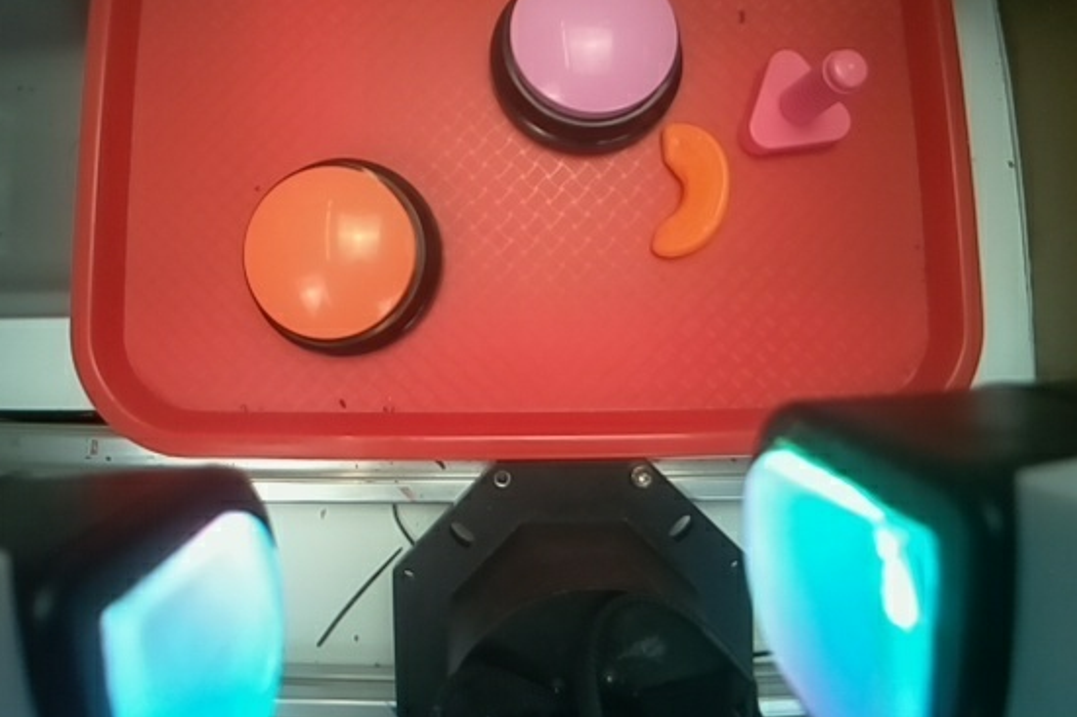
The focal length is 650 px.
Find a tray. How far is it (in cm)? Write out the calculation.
Position in the image: (511, 405)
Endpoints: (83, 140), (966, 140)
Span in pixels = 966 - 83 = 883 px
Physical span ≈ 41.4 cm
Distance from the camera = focal length × physical span / span in pixels = 650 × 41.4 / 883 = 30.5 cm
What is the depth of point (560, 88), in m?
0.279
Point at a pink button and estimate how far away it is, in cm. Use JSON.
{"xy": [595, 38], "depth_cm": 28.0}
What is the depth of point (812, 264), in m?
0.302
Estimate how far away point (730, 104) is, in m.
0.307
